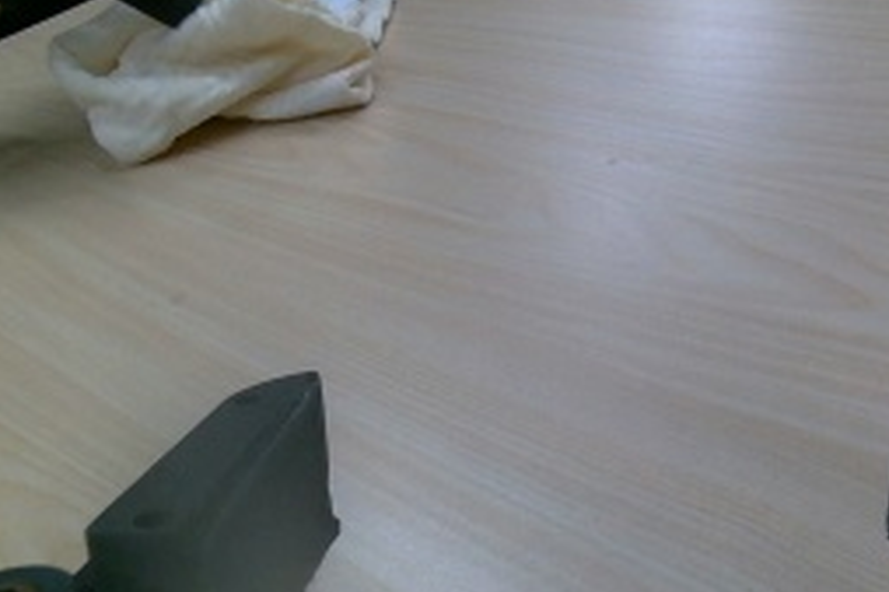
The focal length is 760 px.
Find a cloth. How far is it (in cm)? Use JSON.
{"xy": [267, 57], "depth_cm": 34.0}
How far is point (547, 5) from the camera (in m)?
0.41
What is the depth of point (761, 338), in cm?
20.4
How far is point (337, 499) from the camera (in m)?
0.19
